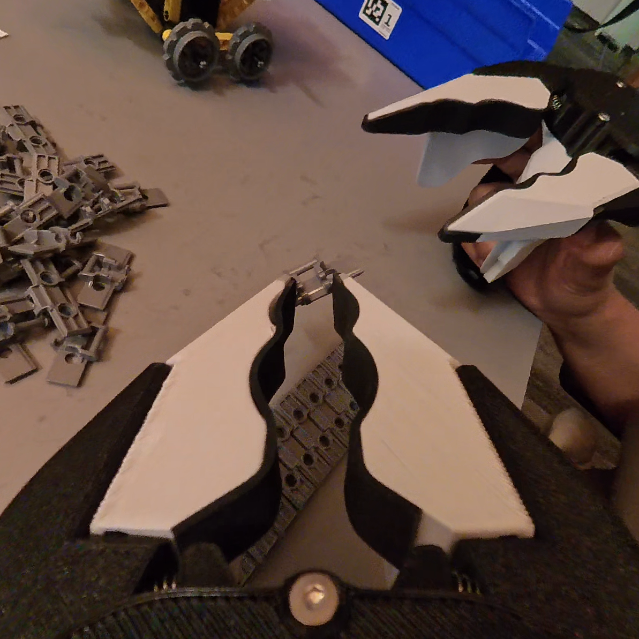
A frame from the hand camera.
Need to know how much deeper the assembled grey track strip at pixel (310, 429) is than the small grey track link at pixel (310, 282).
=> Depth difference is 4.0 cm.
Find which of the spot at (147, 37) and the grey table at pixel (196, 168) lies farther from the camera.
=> The spot at (147, 37) is the farther one.
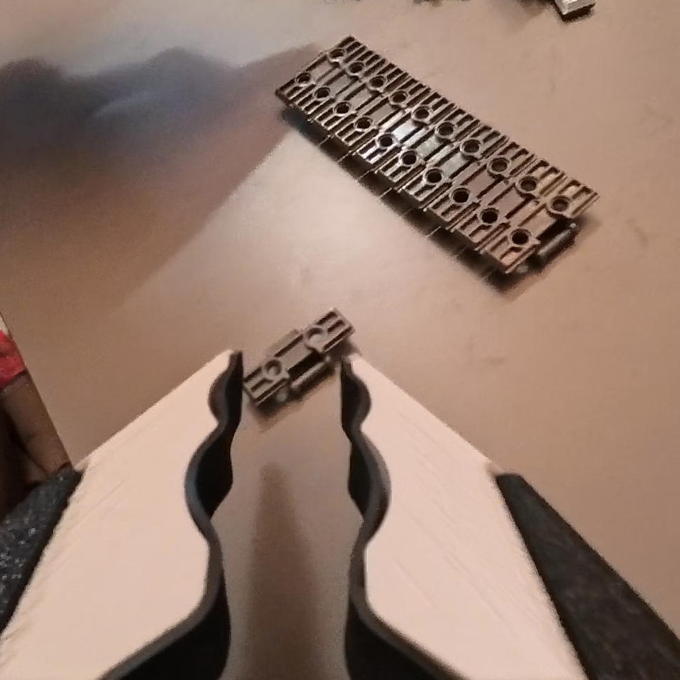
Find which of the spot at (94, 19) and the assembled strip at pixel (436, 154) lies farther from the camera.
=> The spot at (94, 19) is the farther one.
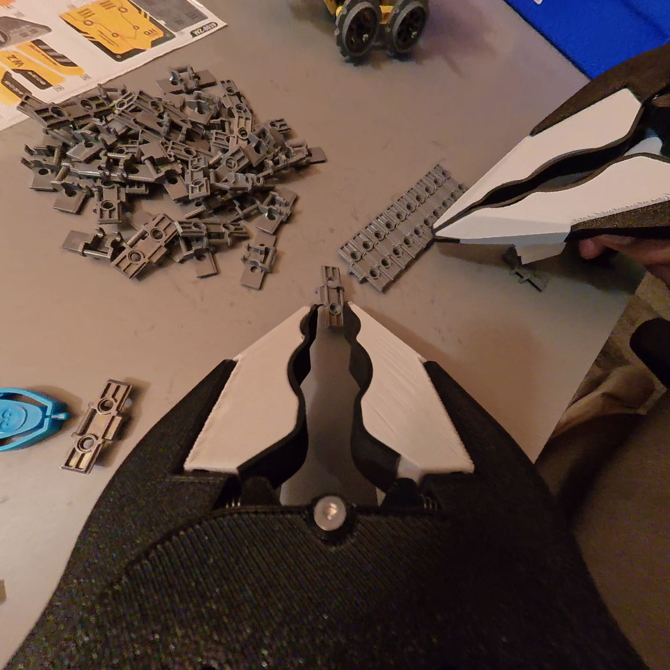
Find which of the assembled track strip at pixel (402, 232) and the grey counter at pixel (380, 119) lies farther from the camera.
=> The grey counter is the farther one.
